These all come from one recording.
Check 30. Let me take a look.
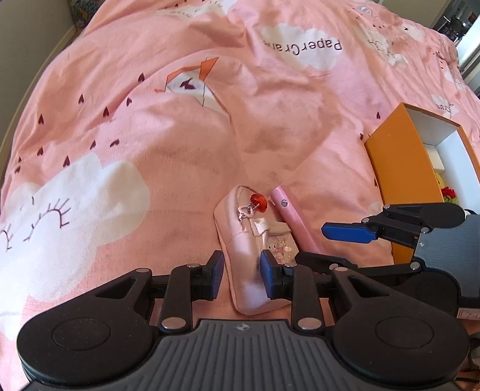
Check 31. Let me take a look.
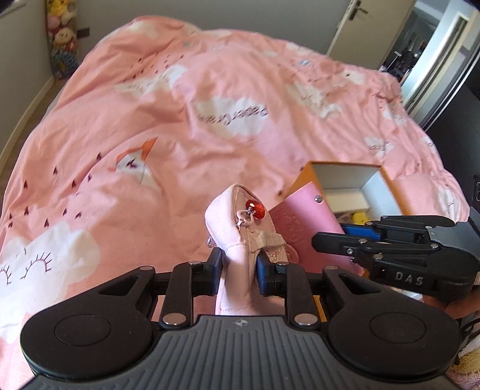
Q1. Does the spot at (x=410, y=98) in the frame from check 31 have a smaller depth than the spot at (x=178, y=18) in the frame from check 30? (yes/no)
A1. No

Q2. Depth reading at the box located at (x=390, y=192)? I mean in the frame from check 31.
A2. 41.6 cm

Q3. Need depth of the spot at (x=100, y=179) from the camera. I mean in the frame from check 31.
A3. 31.1 cm

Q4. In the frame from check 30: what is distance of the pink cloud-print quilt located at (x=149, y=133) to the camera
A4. 19.7 cm

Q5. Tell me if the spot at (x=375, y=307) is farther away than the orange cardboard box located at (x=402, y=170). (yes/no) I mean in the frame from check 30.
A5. No

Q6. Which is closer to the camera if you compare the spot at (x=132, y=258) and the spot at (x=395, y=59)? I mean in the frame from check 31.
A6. The spot at (x=132, y=258)

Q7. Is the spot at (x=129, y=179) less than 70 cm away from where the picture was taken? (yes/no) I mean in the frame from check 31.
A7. Yes

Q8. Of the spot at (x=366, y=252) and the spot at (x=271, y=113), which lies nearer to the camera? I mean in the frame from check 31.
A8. The spot at (x=366, y=252)

